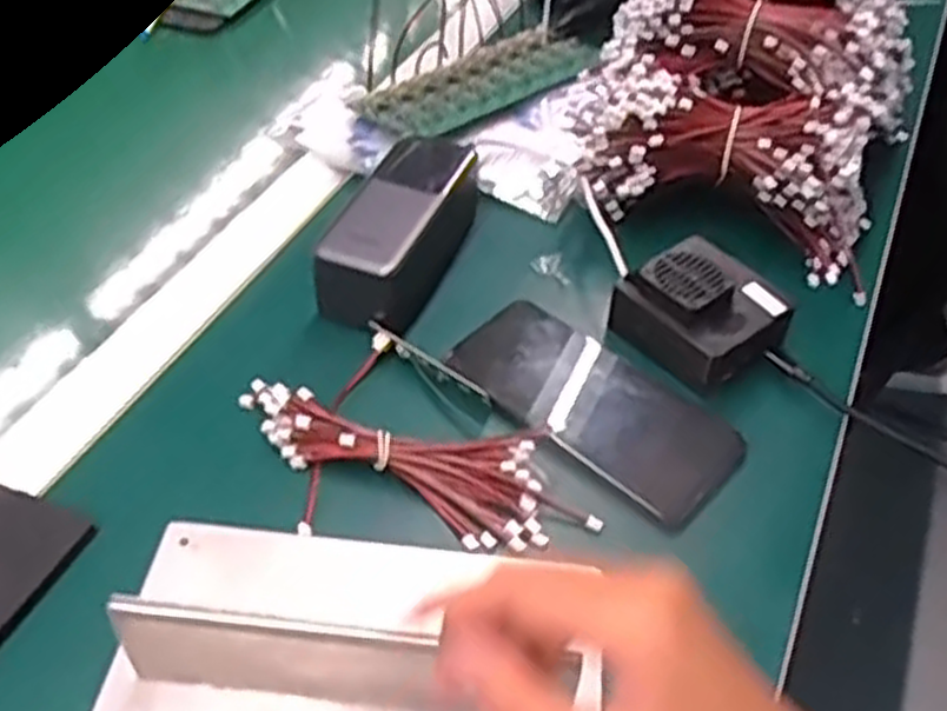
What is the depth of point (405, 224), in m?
0.54
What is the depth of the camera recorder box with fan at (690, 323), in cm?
52.9
